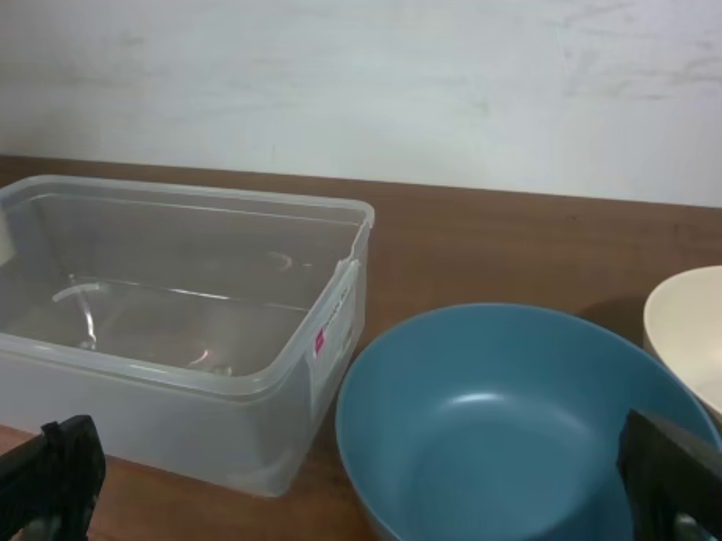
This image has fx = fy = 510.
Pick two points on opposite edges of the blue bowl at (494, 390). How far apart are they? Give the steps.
Real span ≈ 16.5 cm
Opposite edges: (337, 422), (711, 422)
Span in the image = 711 - 337 = 374 px
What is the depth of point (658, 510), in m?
0.084
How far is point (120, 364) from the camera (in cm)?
23.7
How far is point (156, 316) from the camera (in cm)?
42.2
